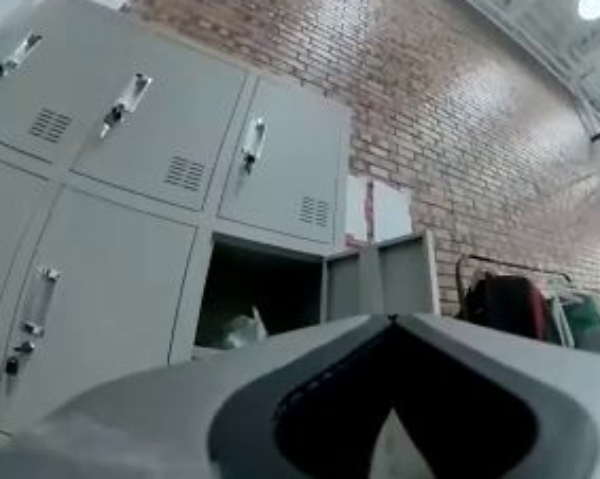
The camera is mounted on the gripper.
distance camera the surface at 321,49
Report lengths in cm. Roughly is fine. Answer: 155
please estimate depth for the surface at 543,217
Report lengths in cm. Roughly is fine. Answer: 191
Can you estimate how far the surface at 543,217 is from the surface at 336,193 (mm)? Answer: 1995
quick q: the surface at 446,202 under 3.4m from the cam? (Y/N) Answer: Y
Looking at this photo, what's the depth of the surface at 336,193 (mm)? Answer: 785
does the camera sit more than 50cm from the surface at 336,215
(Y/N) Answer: Y
